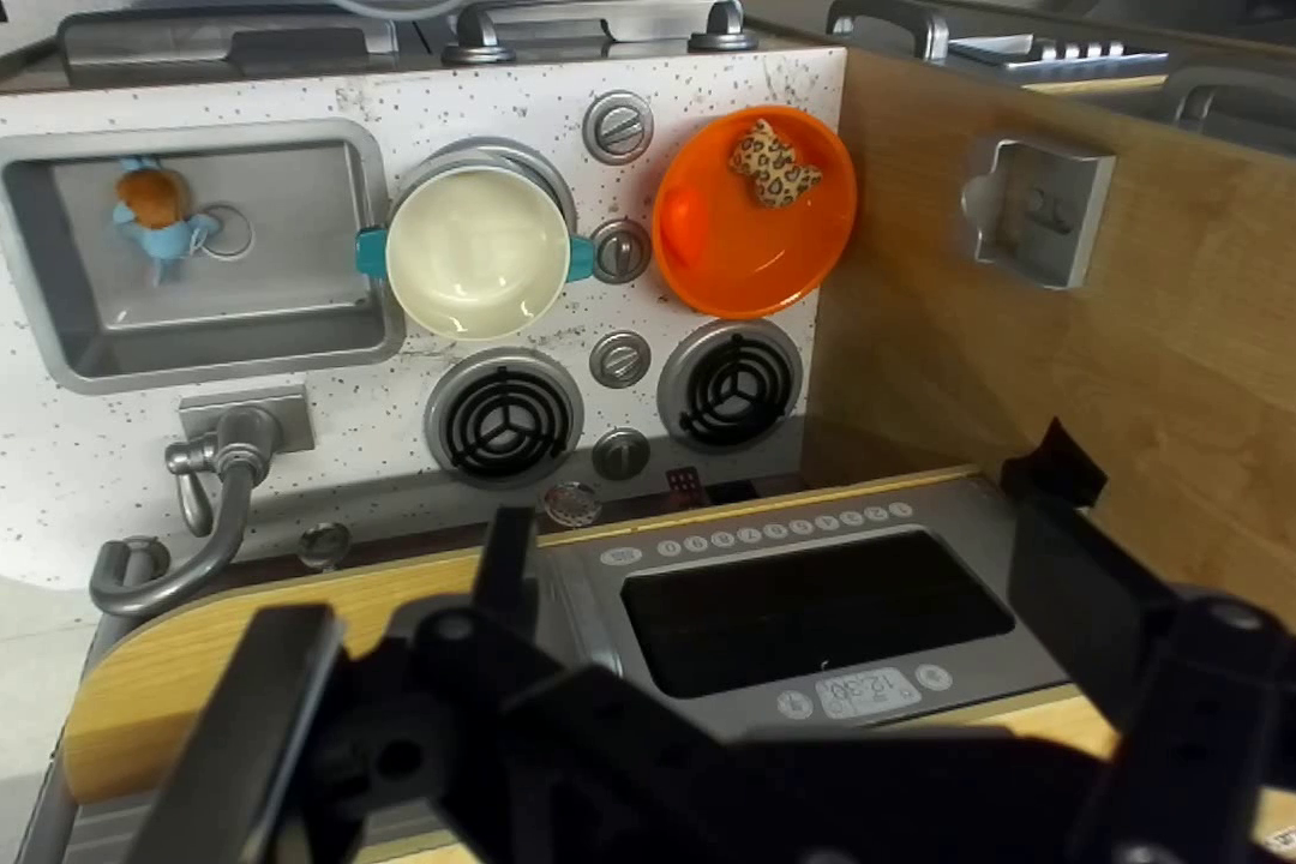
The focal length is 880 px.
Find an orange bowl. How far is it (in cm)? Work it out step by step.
Location: (750, 264)
Edge pixels: (755, 106), (755, 318)
Size in pixels = 318 - 106 = 212 px
True size ≈ 15.7 cm
Distance from the camera = focal length * true size / size in pixels = 880 * 15.7 / 212 = 65.2 cm
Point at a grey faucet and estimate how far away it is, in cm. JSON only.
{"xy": [245, 448], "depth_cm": 65.3}
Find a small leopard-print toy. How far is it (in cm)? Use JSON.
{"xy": [775, 165], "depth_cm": 66.6}
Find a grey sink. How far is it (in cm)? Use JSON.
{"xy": [283, 216], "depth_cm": 67.8}
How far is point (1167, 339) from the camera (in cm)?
44.1
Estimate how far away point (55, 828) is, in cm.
52.3
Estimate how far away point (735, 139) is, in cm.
65.5
